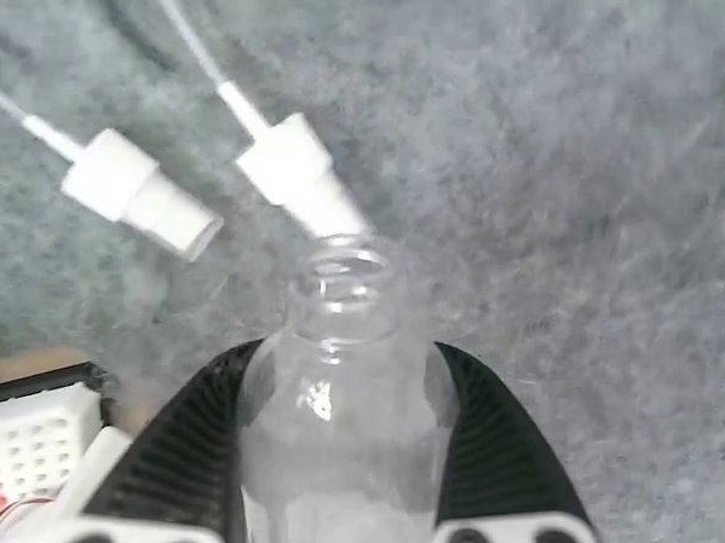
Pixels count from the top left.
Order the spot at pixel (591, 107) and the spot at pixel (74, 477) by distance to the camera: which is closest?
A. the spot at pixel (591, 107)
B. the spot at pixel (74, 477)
A
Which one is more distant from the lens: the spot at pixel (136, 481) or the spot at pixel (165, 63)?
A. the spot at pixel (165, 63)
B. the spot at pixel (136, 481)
A
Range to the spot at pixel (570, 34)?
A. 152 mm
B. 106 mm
A
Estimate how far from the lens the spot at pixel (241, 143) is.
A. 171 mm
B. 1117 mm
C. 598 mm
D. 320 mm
A
